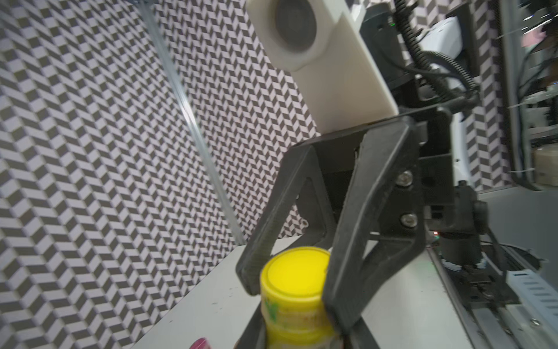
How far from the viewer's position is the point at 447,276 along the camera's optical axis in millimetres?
356

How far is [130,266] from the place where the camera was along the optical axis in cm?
52.2

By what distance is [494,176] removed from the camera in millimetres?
554

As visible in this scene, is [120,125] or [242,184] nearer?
[120,125]

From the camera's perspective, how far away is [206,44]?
0.69 meters

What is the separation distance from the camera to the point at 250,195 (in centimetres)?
82.1

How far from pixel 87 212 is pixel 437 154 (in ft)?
2.25

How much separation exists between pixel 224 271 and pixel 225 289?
0.11 meters

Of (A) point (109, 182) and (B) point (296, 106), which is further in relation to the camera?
(B) point (296, 106)

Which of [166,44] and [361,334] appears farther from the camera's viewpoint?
[166,44]

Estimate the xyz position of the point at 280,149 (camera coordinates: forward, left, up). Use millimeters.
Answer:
(738, 58, 133)

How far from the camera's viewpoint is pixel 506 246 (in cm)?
36.9

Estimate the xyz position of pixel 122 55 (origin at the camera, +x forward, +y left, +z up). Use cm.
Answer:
(59.8, 53.3, 37.9)

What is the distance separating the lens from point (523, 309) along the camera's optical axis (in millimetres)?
268

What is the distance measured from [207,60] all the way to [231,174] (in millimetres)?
399

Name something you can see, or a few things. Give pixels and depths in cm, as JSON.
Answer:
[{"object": "yellow paint jar", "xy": [290, 321], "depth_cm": 6.3}, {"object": "yellow lid", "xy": [294, 272], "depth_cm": 7.2}]

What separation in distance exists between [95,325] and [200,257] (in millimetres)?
293

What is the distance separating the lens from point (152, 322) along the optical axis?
0.54m
